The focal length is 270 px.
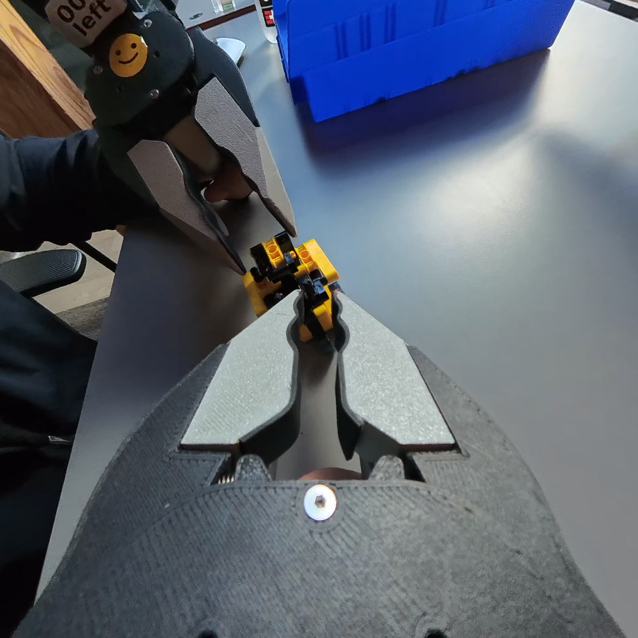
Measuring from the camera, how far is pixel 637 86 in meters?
0.236

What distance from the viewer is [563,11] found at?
262mm

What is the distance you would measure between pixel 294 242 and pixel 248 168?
8.4cm

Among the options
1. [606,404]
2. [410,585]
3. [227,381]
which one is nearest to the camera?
[410,585]

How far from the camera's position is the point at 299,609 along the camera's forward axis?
0.038 m

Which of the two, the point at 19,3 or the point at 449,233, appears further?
the point at 19,3

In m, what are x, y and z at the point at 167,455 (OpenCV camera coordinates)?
(-0.035, 0.031, 0.061)

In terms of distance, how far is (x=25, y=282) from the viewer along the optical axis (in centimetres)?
42.3

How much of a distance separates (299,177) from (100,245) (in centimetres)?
189.3

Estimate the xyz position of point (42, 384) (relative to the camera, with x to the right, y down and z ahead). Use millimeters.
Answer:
(-272, 64, 264)

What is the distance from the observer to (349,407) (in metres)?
0.073

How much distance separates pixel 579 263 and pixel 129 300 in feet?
1.136

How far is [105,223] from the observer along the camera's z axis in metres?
0.313

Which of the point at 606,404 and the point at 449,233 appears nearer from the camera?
the point at 606,404

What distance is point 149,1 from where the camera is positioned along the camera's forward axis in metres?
3.574

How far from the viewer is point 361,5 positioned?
0.233 metres

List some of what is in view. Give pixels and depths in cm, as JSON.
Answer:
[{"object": "assembly", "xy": [293, 272], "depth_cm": 15.4}, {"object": "chair armrest", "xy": [41, 269], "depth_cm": 43.5}, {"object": "blue bin", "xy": [414, 52], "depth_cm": 27.0}]

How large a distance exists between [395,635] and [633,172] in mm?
310
